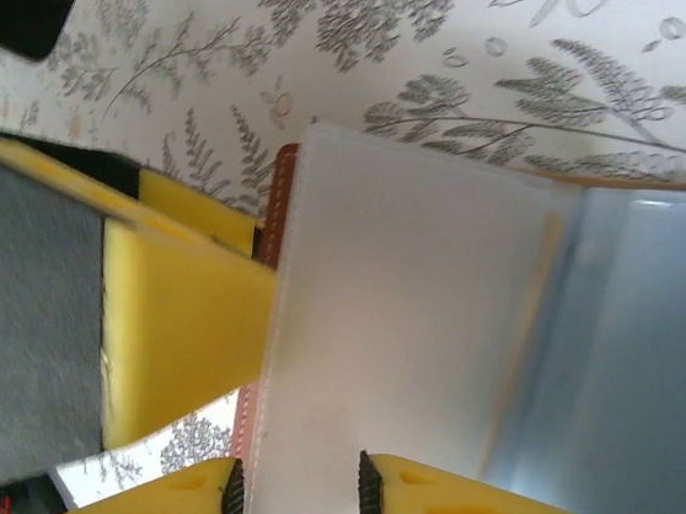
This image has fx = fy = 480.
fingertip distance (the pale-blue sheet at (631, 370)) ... 7.0 cm
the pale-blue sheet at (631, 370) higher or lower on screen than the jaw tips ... higher
